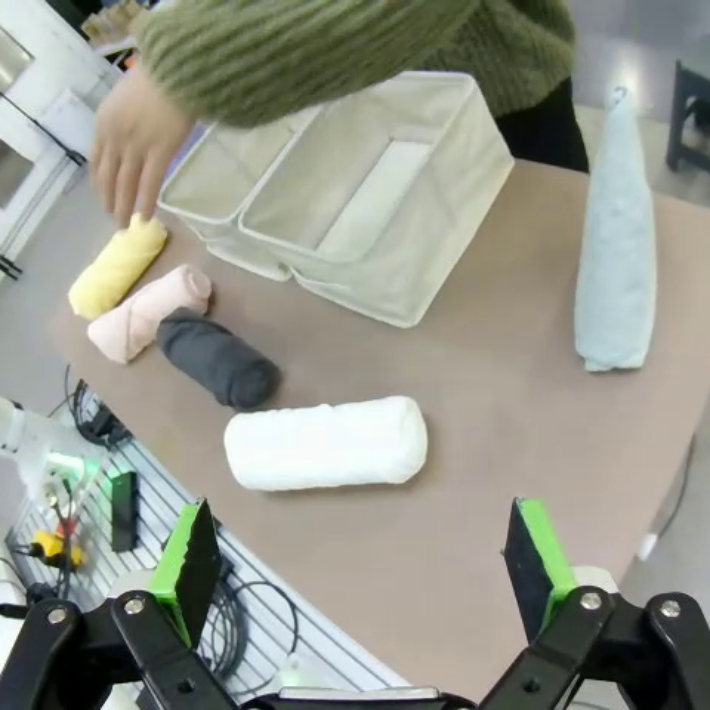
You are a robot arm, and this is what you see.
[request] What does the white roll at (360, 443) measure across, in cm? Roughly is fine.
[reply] 8 centimeters
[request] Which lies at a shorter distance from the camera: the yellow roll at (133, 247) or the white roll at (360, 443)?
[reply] the white roll
